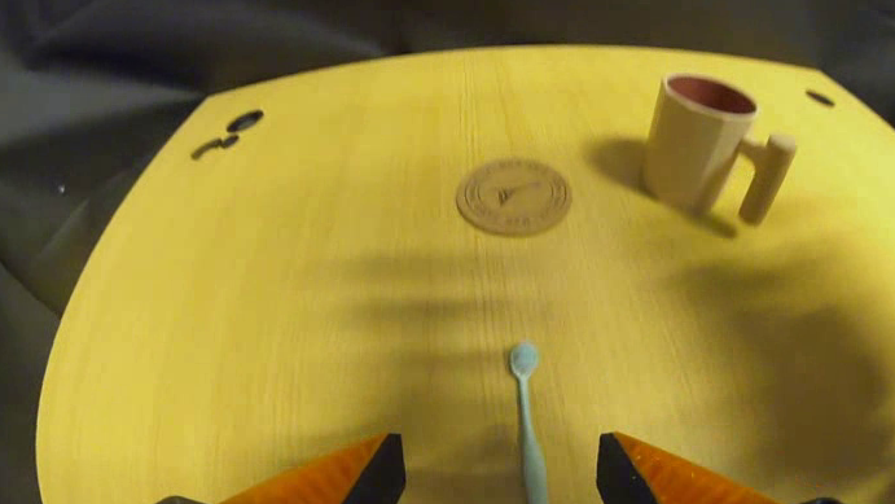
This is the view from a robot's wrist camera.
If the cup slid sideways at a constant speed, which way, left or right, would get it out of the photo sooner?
right
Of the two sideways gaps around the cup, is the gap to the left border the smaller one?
no
